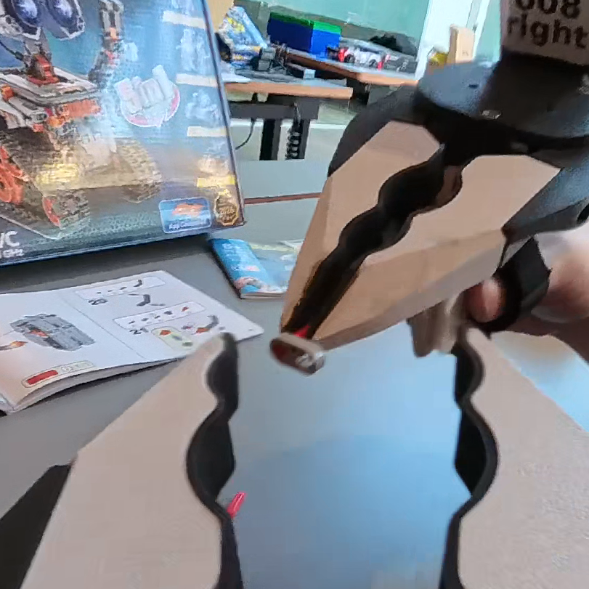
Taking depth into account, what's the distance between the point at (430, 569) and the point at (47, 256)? 356mm
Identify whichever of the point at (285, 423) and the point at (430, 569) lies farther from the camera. the point at (285, 423)
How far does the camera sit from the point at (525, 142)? 203mm
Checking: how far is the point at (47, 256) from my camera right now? 464mm
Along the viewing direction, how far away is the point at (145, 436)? 98mm
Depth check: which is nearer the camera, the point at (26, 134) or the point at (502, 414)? the point at (502, 414)
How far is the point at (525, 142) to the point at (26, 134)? 371mm
